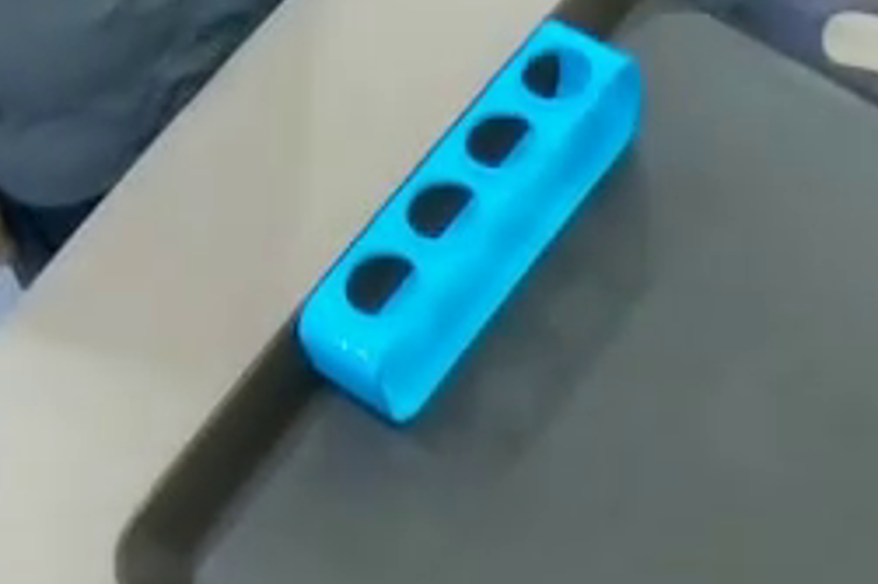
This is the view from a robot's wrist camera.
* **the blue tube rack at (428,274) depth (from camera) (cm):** 46.5
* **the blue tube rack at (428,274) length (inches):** 6.8
